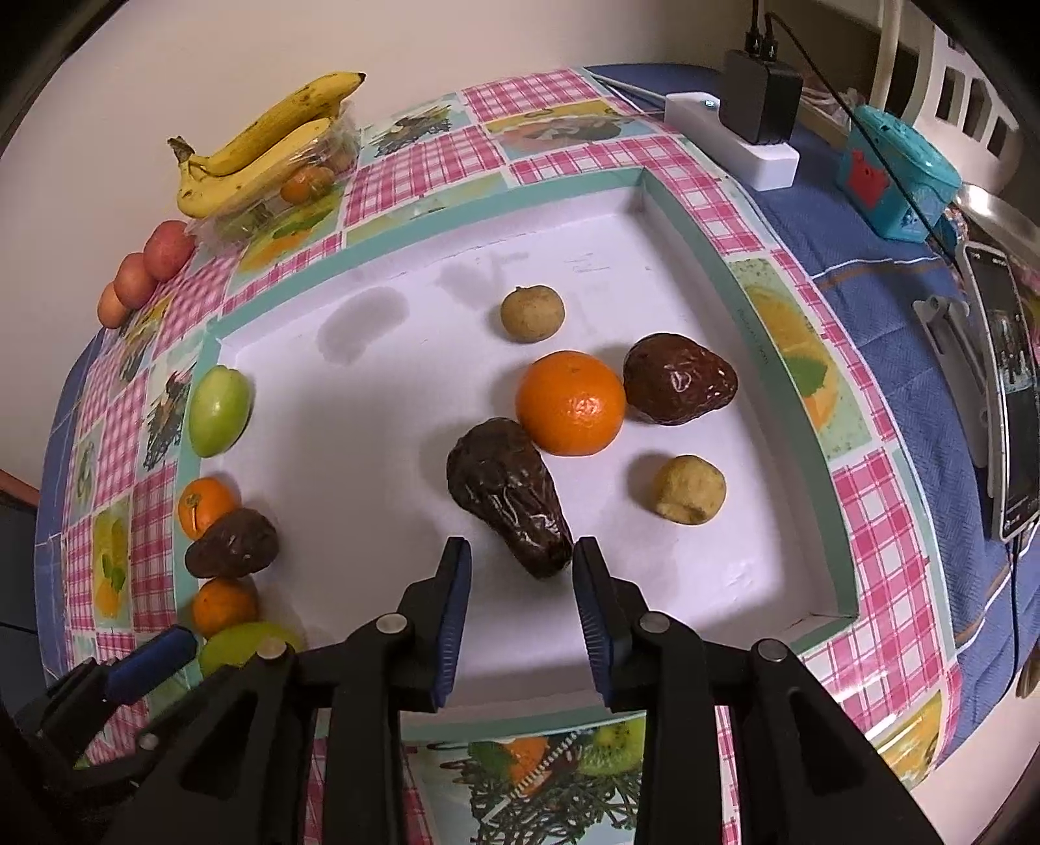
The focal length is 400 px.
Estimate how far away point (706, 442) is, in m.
0.143
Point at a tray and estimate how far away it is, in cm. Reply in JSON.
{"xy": [776, 367], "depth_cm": 12.3}
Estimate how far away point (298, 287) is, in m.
0.197
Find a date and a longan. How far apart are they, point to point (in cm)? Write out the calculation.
Date: pixel (233, 543), depth ≈ 13.7 cm
Longan: pixel (532, 314), depth ≈ 15.5 cm
Difference in the image plane ≈ 16.1 cm
Depth difference = 15.5 - 13.7 = 1.8 cm
Distance = √(difference in the image plane² + depth difference²) = √(16.1² + 1.8²) = 16.2 cm
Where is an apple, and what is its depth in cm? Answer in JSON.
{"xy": [218, 411], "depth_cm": 16.7}
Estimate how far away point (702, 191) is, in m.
0.187
